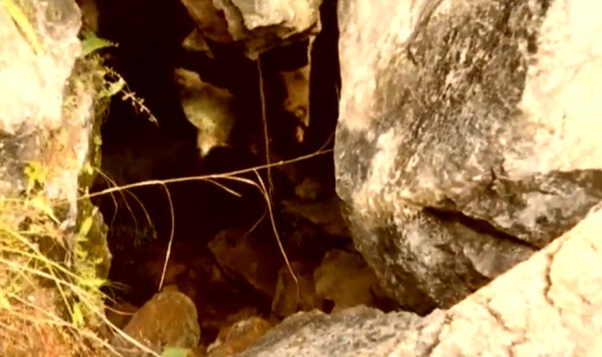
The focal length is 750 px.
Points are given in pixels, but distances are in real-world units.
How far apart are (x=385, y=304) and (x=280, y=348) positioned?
19.7 inches

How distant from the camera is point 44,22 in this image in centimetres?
190

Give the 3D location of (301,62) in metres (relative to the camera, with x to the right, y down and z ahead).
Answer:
(0.00, -0.41, 2.67)

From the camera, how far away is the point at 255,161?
300 cm

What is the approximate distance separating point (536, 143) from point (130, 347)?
54.5 inches

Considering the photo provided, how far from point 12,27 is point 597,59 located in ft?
4.34

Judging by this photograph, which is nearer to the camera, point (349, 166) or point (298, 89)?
point (349, 166)

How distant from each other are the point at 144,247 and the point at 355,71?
153cm

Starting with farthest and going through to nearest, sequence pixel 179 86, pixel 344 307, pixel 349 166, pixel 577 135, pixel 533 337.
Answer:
pixel 179 86 > pixel 344 307 > pixel 349 166 > pixel 577 135 > pixel 533 337

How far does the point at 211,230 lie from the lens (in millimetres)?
3318

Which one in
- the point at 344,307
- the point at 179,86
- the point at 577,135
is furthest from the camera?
the point at 179,86

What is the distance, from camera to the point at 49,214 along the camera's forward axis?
1794mm

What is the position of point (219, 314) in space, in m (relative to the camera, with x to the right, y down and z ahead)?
(-0.33, 0.55, 3.05)

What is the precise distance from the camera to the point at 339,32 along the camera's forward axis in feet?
6.97

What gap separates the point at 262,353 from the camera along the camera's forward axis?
1852mm

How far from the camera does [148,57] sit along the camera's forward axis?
2.98 m

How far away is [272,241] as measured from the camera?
3180 millimetres

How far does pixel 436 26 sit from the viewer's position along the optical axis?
1822mm

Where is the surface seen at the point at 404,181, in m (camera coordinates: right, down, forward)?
(0.24, 0.01, 1.77)

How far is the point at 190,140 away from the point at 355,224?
137 centimetres

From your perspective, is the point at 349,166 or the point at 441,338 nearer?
the point at 441,338

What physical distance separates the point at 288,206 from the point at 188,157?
1.55 feet

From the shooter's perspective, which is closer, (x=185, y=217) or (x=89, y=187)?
(x=89, y=187)
